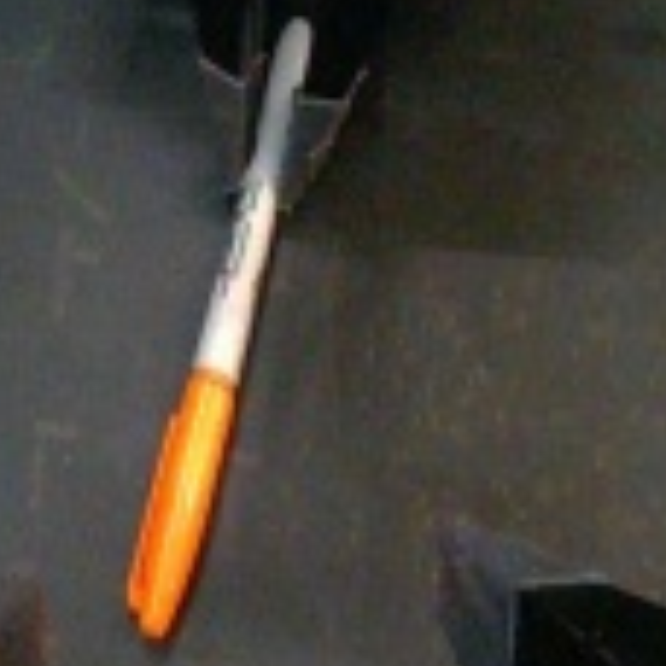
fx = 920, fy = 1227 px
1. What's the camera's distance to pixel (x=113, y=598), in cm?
That's 22 centimetres.
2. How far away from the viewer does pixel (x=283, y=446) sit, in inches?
Approximately 9 inches.
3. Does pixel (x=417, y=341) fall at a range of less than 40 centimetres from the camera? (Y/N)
Y
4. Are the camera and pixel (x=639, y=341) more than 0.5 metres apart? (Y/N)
N
